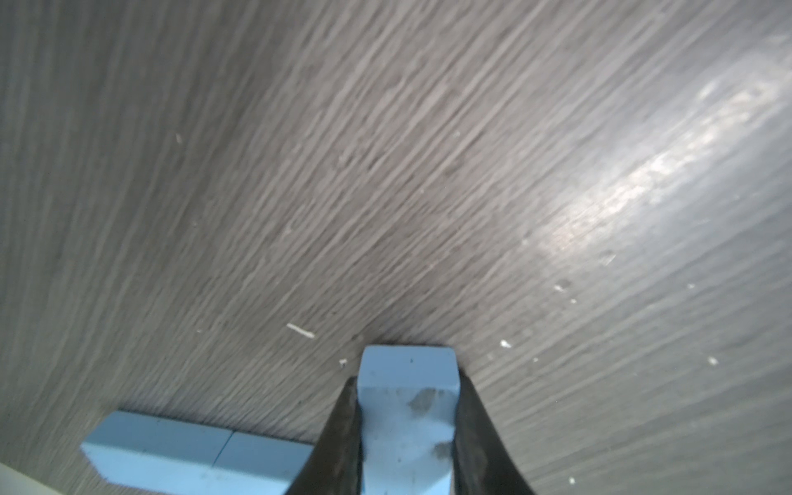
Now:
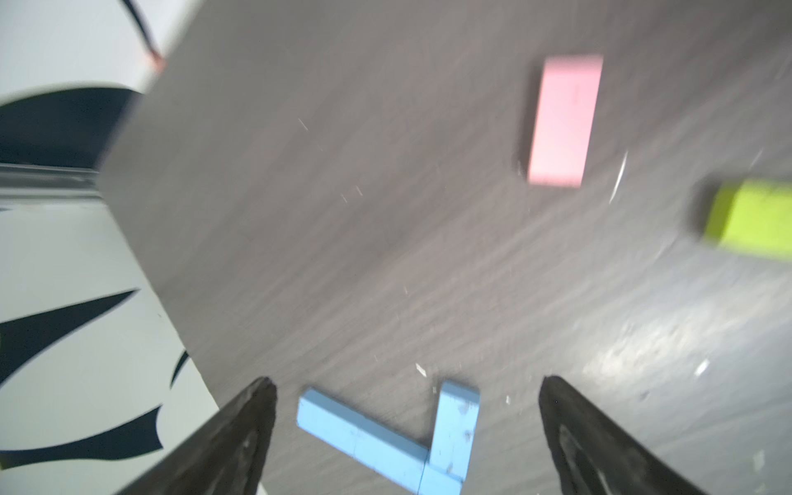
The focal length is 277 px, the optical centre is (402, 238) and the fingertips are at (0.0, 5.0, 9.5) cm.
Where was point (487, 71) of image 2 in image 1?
out of view
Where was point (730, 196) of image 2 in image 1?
out of view
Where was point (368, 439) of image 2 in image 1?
[237, 479]
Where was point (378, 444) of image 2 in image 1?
[261, 483]
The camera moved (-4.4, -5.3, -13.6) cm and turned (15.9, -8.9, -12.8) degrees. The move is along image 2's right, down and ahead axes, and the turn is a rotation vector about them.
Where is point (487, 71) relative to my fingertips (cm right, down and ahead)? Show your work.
In image 1: out of view, so can't triangulate
Depth ≈ 18.6 cm
Right of the camera ≈ 5.7 cm
Down from the camera ≈ -10.5 cm
From the fingertips = (right, down, depth) - fingertips = (5.7, -10.5, 18.6) - (0.0, 5.0, 9.5) = (5.7, -15.5, 9.1) cm
If I closed now, would that point be between the fingertips? no
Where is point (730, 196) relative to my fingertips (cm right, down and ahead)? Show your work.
In image 1: out of view, so can't triangulate
Depth ≈ 14.3 cm
Right of the camera ≈ 17.0 cm
Down from the camera ≈ -2.0 cm
From the fingertips = (right, down, depth) - fingertips = (17.0, -2.0, 14.3) - (0.0, 5.0, 9.5) = (17.0, -7.0, 4.8) cm
If I closed now, would that point be between the fingertips? no
